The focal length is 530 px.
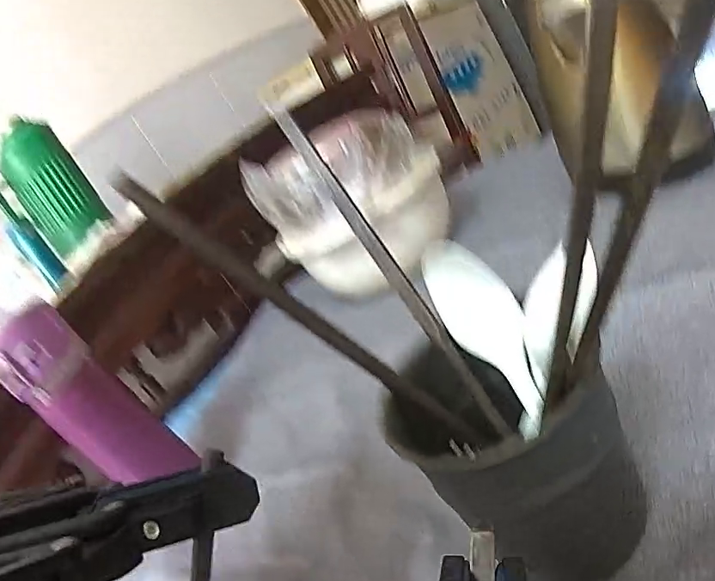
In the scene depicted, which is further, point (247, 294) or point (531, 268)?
point (247, 294)

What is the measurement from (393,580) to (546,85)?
40.6cm

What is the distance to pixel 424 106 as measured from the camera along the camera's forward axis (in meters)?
1.577

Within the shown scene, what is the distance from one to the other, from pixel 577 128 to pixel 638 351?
23.8 cm

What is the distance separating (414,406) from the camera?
7.72 inches

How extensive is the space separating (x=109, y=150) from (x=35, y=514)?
167.8cm

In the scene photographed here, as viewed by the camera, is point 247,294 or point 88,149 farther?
point 88,149

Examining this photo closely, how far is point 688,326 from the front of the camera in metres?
0.260

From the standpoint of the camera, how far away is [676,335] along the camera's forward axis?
0.259 meters

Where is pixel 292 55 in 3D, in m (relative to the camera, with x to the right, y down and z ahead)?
(-0.337, -1.079, 2.236)

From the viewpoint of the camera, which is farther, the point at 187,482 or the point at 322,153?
the point at 322,153

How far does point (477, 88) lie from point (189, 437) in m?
1.972

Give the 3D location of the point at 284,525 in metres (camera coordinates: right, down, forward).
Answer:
(-0.052, 0.148, 0.318)

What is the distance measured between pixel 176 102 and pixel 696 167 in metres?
1.790

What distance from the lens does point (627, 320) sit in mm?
294

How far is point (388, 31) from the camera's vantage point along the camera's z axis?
1501mm

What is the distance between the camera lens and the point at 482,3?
93.31 inches

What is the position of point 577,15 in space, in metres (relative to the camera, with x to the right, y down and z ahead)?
(0.160, -0.239, 0.370)

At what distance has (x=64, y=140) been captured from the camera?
146.4cm

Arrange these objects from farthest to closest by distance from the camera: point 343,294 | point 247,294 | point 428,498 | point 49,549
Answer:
point 247,294 → point 343,294 → point 428,498 → point 49,549

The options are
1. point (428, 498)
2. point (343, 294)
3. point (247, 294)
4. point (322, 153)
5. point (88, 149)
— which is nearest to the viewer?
point (428, 498)

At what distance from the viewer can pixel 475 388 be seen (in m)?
0.188

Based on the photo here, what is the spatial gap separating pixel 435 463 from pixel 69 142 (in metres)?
1.729
